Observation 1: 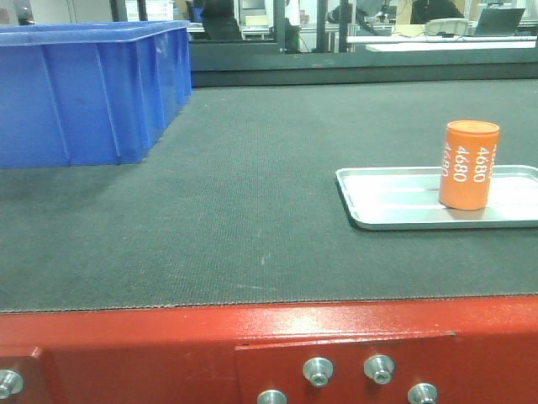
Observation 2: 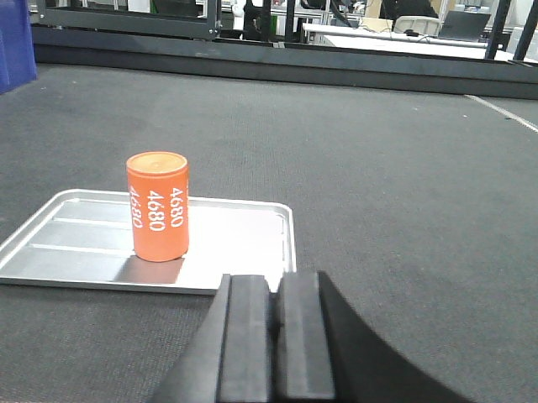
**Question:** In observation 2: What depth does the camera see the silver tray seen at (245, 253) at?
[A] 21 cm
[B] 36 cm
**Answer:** [B]

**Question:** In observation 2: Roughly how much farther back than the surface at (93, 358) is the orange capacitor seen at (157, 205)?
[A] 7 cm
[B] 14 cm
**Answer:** [A]

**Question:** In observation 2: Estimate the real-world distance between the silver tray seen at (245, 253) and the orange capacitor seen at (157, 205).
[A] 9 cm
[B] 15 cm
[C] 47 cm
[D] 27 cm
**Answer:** [A]

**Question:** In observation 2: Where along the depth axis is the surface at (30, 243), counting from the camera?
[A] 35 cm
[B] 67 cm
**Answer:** [A]

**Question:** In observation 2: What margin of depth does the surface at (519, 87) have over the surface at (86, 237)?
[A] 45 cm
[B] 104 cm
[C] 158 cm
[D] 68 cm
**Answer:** [D]

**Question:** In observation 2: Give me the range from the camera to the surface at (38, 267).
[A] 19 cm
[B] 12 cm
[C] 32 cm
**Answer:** [C]

